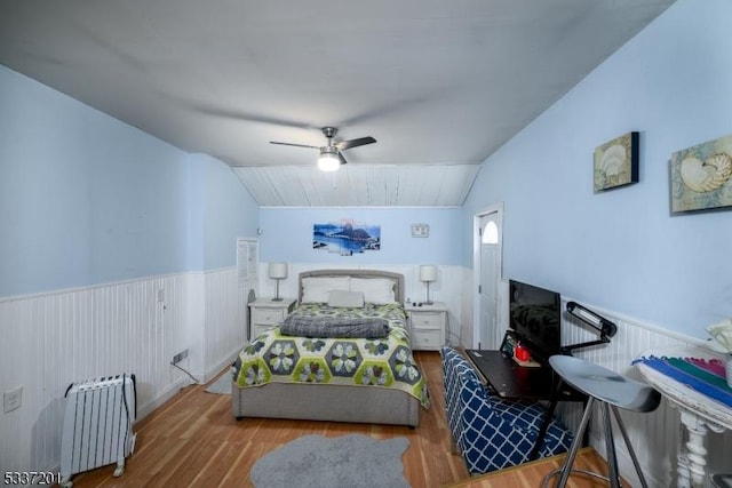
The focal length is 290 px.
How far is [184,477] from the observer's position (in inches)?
78.8

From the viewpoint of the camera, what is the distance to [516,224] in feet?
8.76

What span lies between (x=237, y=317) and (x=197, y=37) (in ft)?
11.6

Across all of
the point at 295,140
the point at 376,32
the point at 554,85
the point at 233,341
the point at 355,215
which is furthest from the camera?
the point at 355,215

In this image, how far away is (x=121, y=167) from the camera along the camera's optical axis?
2502mm

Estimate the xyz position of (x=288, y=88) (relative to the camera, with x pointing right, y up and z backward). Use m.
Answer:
(-0.52, 1.04, -1.92)

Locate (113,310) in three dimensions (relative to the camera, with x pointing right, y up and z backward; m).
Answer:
(-2.13, -0.56, -2.41)

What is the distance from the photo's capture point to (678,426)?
1.15m

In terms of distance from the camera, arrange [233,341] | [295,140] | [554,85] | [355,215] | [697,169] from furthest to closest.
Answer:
[355,215] > [233,341] > [295,140] > [554,85] > [697,169]

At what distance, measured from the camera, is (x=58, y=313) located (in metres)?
1.99

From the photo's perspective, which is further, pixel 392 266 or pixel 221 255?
pixel 392 266

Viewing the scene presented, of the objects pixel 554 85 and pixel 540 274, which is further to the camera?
pixel 540 274

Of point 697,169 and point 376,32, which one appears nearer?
point 697,169

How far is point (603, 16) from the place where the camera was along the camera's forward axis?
50.9 inches

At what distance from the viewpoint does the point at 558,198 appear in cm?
203

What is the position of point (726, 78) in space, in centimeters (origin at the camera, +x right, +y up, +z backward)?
(130, 60, -103)

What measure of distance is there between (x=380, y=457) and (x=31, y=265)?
2703mm

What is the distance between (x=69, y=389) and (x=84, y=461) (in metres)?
0.49

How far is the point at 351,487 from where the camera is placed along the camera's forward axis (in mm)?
1888

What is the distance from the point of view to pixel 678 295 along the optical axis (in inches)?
46.7

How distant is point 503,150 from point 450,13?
210 centimetres

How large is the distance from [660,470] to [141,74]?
340cm

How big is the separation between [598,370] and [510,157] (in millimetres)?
2239
